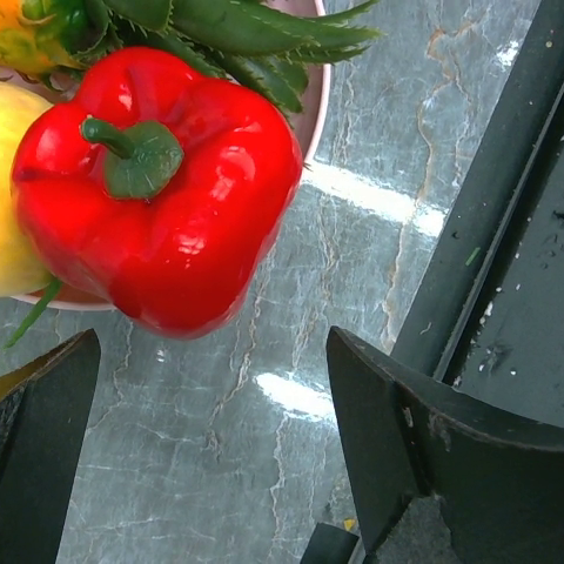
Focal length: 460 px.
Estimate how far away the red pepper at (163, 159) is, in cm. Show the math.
Real size ≈ 6.1 cm
Edges: (96, 293), (205, 76)
Size in pixels = √((205 − 96)² + (293 − 76)²) = 243 px
Depth = focal length × real size ÷ size in pixels = 460 × 6.1 ÷ 243 = 11.5 cm
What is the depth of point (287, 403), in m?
0.226
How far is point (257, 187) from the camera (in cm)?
10.8
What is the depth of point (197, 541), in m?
0.230
